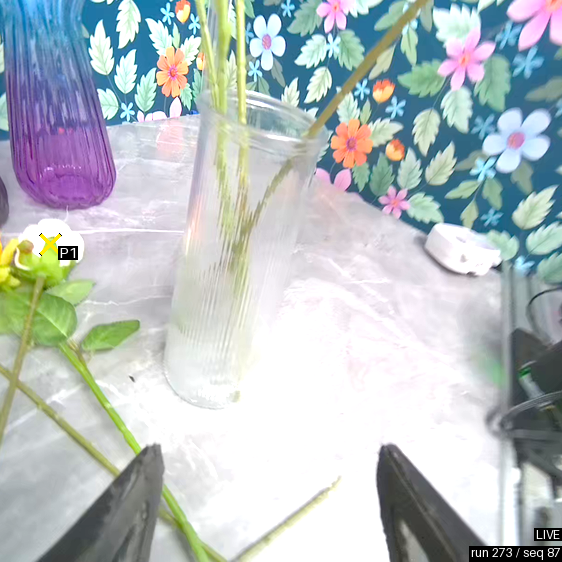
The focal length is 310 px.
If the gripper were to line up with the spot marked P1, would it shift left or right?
Left.
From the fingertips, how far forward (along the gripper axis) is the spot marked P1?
Around 20.3 centimetres.
